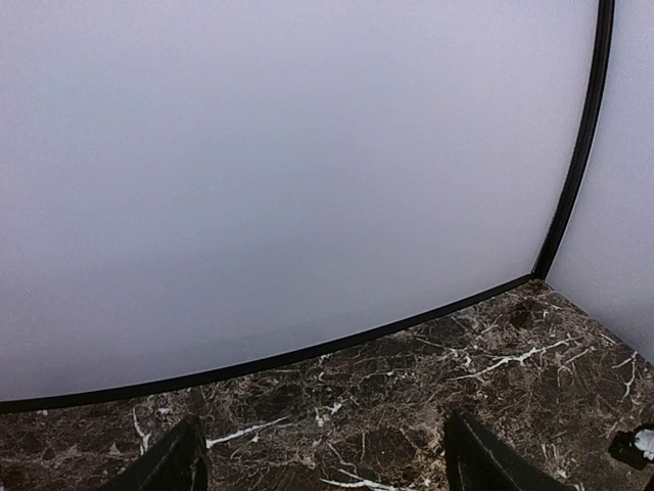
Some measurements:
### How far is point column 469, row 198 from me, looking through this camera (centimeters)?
52.1 centimeters

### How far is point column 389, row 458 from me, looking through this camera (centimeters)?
33.3 centimeters

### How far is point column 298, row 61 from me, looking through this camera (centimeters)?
31.5 centimeters

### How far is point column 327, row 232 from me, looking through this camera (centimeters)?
42.9 centimeters

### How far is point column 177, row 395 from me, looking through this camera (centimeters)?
38.1 centimeters

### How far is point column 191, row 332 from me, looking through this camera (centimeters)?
40.7 centimeters

